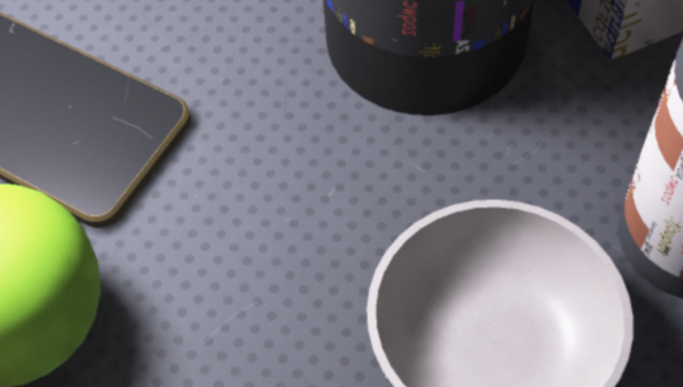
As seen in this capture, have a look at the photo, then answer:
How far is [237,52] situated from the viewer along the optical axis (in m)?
0.493

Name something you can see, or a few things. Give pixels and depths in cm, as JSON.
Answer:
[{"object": "bowl", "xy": [500, 321], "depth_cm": 41.9}, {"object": "phone", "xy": [26, 107], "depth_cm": 47.2}]

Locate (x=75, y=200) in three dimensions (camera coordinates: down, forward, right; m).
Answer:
(0.003, 0.447, -0.107)

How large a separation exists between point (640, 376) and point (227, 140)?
0.189 m

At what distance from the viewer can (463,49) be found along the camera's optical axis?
1.431 ft

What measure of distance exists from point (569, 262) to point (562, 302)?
0.59 inches

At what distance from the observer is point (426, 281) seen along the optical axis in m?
0.422

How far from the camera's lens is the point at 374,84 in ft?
1.522

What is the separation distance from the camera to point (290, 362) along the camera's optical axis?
1.369 feet

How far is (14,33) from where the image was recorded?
1.617 ft

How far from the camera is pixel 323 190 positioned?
0.455 meters

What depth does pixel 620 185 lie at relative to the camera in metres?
0.451

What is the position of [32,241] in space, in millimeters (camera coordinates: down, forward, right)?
(16, 375, -105)
